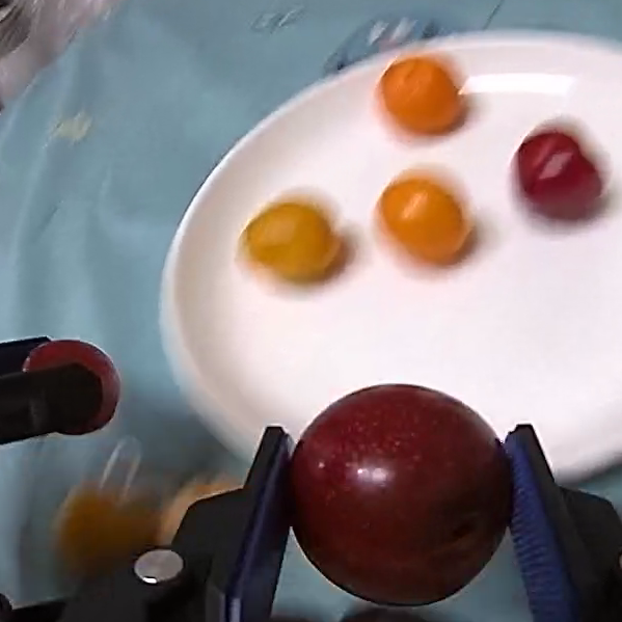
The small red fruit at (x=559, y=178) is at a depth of 25cm.
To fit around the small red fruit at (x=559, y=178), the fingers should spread 3cm.
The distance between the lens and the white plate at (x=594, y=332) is 23cm.
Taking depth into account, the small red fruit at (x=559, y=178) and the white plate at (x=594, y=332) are 6cm apart.
